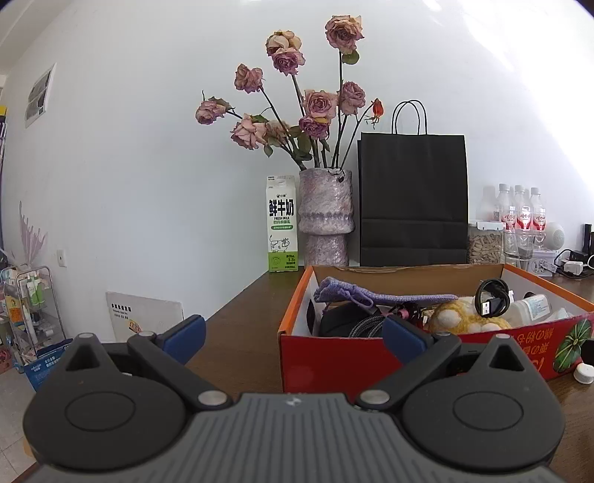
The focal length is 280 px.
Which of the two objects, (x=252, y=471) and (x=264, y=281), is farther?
(x=264, y=281)

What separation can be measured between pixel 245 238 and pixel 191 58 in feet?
2.111

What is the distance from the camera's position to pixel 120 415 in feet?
0.146

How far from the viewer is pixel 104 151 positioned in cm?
85.3

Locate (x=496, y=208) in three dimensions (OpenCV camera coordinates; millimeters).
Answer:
(528, -105, 582)

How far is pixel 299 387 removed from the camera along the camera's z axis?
0.194 meters

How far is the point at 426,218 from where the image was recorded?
0.563 metres

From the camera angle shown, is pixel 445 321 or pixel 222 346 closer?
pixel 445 321

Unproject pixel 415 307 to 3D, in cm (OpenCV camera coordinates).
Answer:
(12.0, 5.8, 25.3)

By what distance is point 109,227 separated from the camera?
2.943 feet

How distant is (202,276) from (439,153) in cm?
74.1

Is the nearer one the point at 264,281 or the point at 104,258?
the point at 264,281

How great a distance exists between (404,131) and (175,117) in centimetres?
69.1

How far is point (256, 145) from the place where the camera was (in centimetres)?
52.5

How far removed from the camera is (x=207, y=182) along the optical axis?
2.551ft

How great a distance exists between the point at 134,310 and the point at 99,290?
227 millimetres

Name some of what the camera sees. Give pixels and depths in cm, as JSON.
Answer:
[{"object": "red cardboard box", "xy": [334, 364], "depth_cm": 18.4}, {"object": "brown table", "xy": [241, 334], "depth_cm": 34.4}]

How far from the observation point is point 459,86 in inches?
22.61
